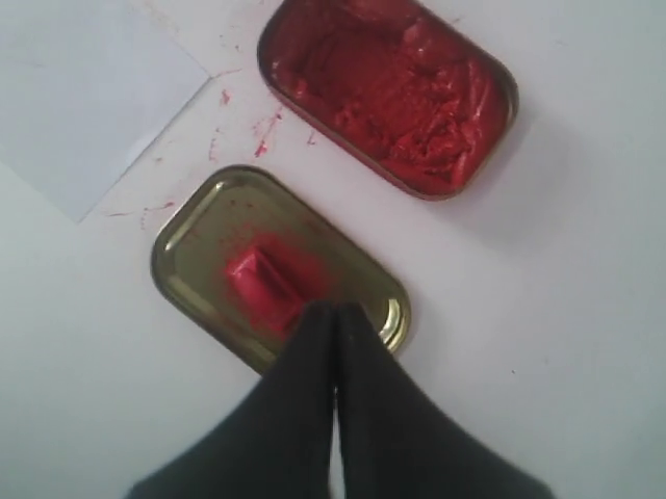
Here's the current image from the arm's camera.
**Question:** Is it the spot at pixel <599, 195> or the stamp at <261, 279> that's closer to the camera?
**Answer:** the stamp at <261, 279>

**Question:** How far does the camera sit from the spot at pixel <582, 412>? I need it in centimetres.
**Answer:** roughly 28.9 cm

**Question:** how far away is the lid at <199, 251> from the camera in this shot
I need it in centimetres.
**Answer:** roughly 27.5 cm

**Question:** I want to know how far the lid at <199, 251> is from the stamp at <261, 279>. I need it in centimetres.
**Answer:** roughly 4.4 cm

